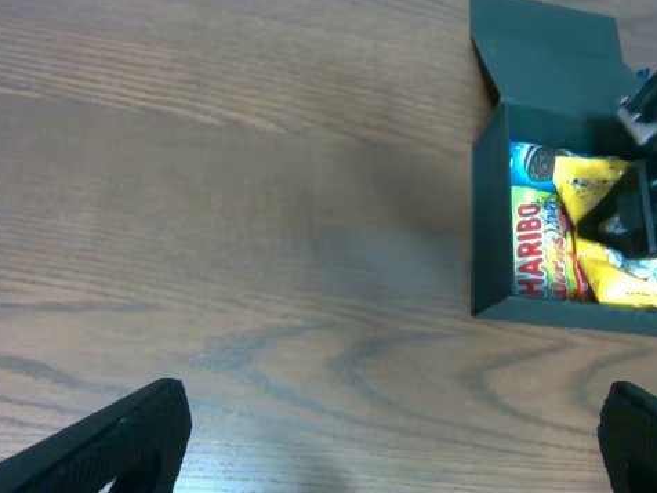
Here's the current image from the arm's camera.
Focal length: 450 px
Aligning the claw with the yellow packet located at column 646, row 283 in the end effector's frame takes 0.210 m right and 0.118 m down.
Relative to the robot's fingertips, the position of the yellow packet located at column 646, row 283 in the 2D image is higher.
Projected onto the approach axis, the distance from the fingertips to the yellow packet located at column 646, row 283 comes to 0.244 m.
